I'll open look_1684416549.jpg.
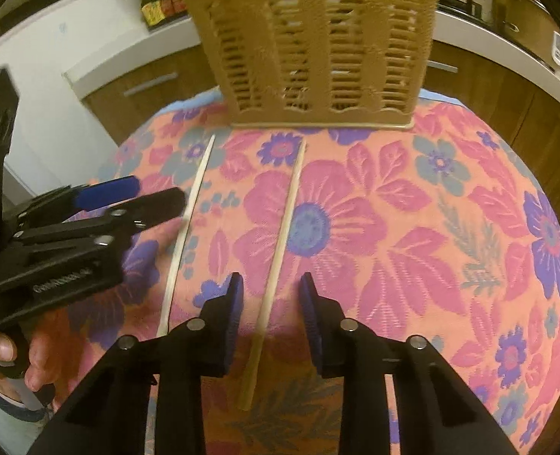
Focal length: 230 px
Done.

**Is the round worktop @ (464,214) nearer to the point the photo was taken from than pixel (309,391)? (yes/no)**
no

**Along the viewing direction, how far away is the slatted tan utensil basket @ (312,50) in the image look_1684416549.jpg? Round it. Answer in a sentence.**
From the lens, the slatted tan utensil basket @ (312,50) in the image look_1684416549.jpg is about 13 centimetres away.

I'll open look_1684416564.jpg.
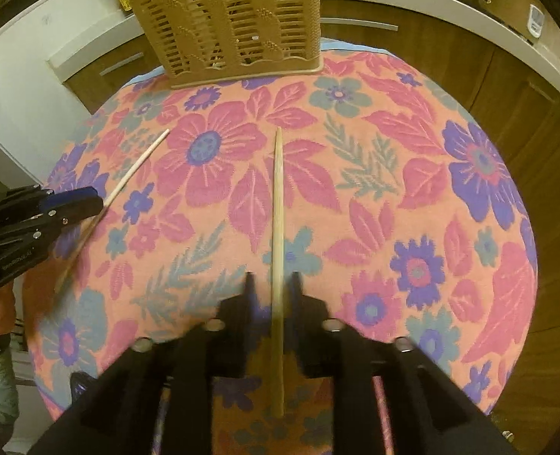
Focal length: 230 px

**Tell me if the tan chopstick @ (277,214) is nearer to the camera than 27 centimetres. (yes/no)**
yes

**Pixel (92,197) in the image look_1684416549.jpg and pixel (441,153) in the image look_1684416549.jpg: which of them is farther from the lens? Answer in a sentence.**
Looking at pixel (92,197) in the image look_1684416549.jpg and pixel (441,153) in the image look_1684416549.jpg, the one further back is pixel (441,153) in the image look_1684416549.jpg.

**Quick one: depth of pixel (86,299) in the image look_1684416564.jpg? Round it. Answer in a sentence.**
Looking through the camera, pixel (86,299) in the image look_1684416564.jpg is about 14 centimetres away.

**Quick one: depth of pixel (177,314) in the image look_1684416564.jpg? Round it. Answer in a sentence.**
The distance from the camera to pixel (177,314) in the image look_1684416564.jpg is 13 centimetres.

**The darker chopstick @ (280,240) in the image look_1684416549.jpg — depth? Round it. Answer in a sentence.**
The camera sees the darker chopstick @ (280,240) in the image look_1684416549.jpg at a depth of 15 centimetres.

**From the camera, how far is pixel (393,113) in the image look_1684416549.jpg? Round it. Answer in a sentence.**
Pixel (393,113) in the image look_1684416549.jpg lies at roughly 17 centimetres from the camera.

